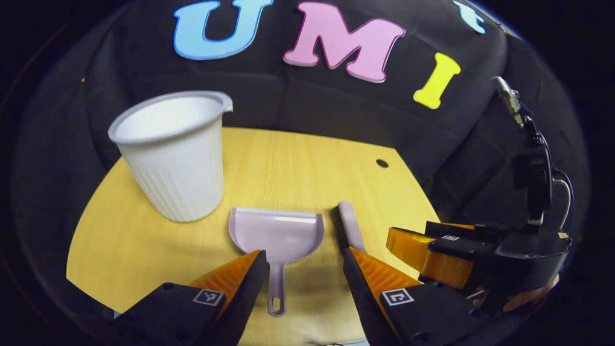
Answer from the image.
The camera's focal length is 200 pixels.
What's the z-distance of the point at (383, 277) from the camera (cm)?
9.3 cm
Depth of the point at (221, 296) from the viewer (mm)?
67 mm
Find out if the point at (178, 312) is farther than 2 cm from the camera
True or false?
True
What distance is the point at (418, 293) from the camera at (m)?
0.065 m
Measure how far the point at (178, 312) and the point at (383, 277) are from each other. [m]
0.111 m
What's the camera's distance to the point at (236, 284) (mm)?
87 mm
